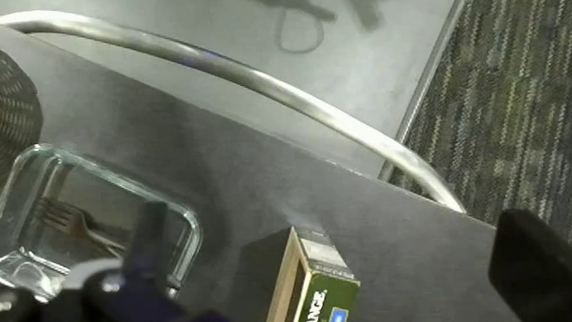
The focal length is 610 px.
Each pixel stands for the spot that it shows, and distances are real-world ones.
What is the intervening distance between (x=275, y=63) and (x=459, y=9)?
45.1 centimetres

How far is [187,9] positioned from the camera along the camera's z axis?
1457 millimetres

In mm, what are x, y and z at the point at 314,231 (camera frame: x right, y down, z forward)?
(26, 67, 582)

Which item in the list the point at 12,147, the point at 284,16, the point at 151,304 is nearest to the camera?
the point at 151,304

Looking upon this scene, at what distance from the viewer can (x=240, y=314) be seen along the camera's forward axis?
0.584 m

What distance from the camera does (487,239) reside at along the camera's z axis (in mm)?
589

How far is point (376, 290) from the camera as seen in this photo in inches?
23.15

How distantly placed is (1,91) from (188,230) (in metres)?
0.226

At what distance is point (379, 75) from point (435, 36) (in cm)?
15.9

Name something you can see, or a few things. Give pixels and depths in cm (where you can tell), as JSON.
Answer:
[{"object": "glass dish", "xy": [90, 171]}, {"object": "box", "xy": [310, 300], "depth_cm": 39.9}]

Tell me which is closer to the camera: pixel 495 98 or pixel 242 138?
pixel 242 138

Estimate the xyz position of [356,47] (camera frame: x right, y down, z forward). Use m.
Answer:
(0.166, -0.272, 1.485)

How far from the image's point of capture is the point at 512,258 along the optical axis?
0.518ft

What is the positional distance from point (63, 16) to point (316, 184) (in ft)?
1.088

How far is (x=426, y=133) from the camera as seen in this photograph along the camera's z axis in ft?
4.921

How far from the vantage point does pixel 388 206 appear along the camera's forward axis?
22.98 inches

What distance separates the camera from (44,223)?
563 mm

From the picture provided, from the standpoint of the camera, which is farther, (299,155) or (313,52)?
(313,52)
